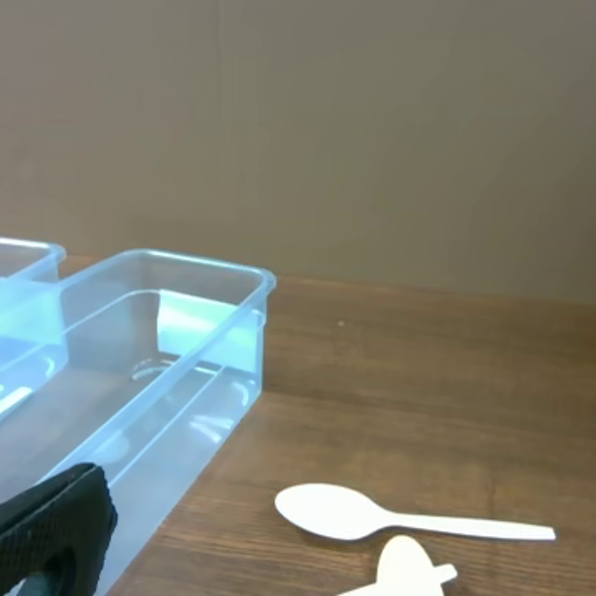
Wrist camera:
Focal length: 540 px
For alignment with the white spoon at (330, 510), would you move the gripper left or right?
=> left
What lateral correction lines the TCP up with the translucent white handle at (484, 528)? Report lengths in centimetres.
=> right: 6.7 centimetres
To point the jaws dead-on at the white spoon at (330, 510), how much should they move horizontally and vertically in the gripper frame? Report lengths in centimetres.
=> left: 2.5 centimetres; down: 17.1 centimetres
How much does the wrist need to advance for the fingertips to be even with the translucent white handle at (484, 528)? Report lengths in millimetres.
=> roughly 163 millimetres
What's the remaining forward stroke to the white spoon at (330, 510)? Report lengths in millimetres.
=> roughly 159 millimetres
